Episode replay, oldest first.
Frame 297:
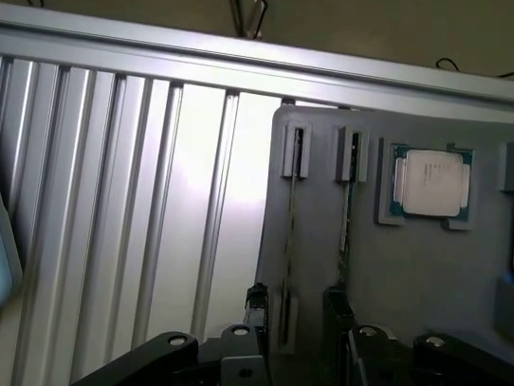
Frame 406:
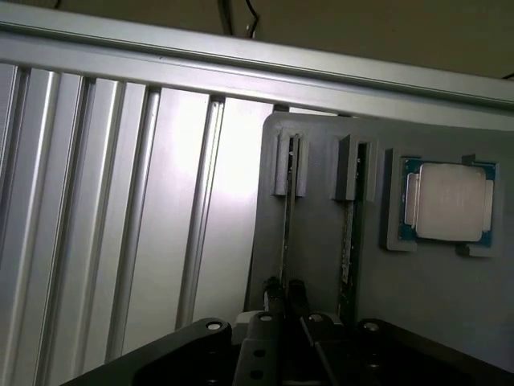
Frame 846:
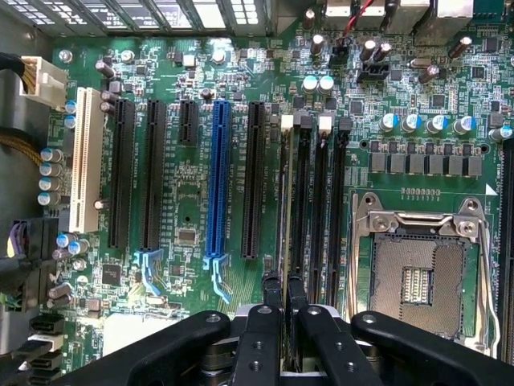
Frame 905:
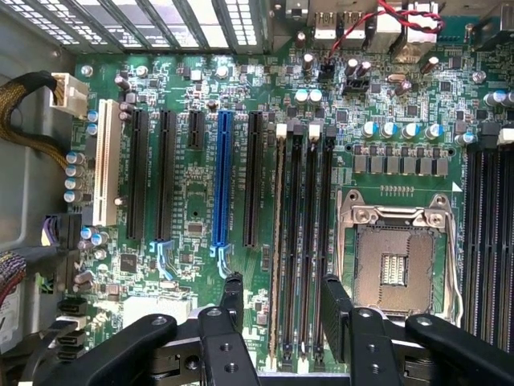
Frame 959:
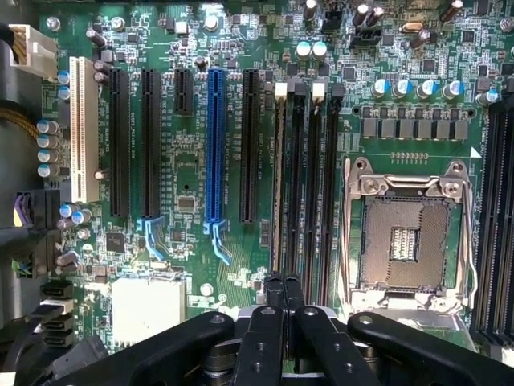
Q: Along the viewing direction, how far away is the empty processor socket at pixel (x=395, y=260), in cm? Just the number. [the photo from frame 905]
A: 20.6
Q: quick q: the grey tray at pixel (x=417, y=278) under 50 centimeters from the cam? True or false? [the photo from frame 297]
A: true
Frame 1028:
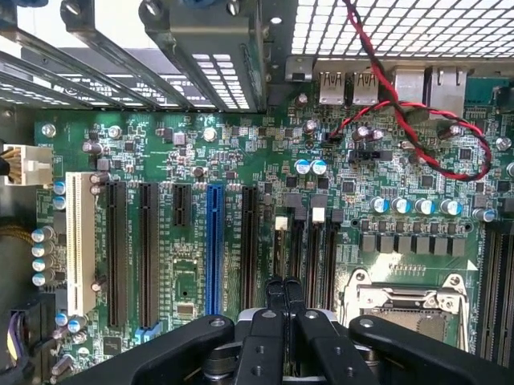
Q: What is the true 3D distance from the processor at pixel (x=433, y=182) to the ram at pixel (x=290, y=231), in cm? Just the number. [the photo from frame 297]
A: 9.7
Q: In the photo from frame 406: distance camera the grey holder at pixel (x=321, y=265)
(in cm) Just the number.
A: 18.3
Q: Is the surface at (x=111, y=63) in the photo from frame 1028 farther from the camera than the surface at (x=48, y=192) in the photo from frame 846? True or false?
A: false
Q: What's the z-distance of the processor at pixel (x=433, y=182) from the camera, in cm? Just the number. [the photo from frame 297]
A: 23.6
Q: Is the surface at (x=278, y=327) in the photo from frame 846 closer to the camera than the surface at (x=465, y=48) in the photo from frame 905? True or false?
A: true
